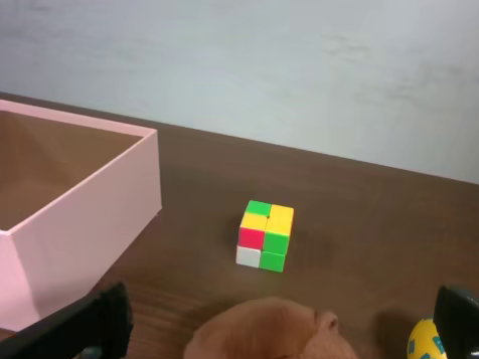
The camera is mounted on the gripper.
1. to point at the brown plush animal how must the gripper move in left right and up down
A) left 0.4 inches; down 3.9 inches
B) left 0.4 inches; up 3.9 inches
A
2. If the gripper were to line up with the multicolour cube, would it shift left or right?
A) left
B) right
A
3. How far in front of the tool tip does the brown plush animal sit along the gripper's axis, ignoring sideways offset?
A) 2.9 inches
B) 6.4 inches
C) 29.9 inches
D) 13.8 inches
A
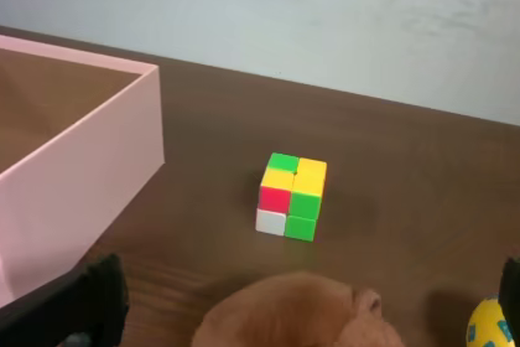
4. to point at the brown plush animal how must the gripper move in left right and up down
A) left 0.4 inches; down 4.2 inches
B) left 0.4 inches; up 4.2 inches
A
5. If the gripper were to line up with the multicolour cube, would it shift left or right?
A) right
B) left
B
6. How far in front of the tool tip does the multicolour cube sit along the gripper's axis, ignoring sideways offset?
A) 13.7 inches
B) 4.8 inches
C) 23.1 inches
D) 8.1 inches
D
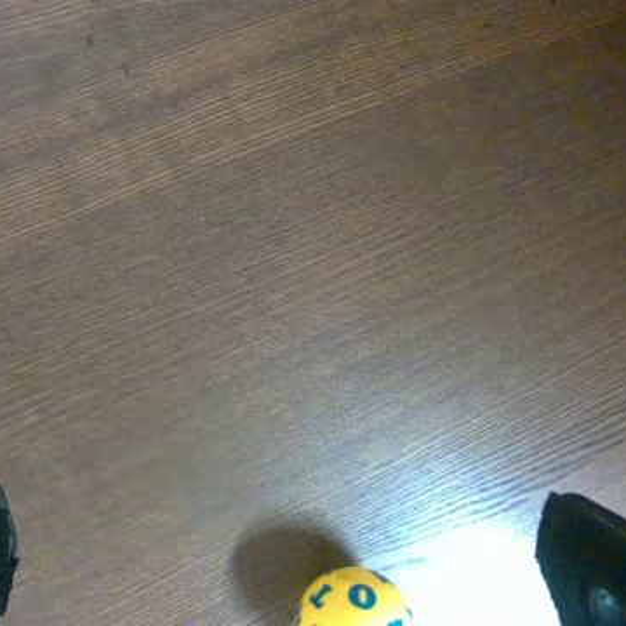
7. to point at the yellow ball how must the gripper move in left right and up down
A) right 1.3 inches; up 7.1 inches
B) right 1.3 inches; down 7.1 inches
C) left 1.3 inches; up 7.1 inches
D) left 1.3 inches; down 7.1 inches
B
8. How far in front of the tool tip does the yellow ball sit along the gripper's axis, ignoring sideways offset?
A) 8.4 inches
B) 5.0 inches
B
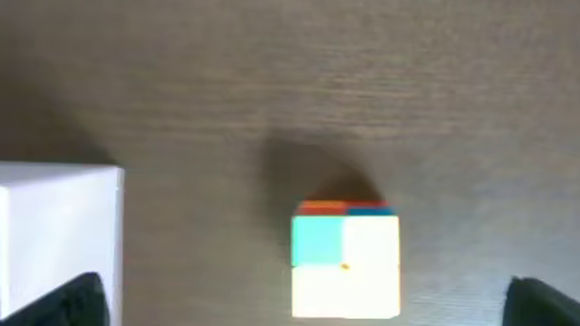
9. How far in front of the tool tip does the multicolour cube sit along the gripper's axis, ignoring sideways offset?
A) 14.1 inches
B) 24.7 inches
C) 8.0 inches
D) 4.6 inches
D
